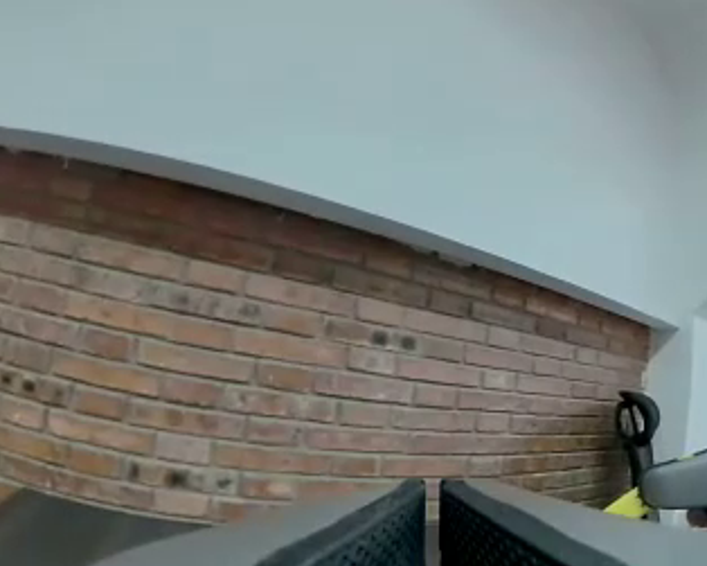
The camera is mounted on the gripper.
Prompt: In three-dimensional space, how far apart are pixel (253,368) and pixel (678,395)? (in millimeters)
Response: ~1432 mm.

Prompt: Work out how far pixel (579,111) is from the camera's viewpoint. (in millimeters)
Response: ~910 mm.

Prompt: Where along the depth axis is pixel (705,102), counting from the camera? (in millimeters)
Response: ~997 mm.

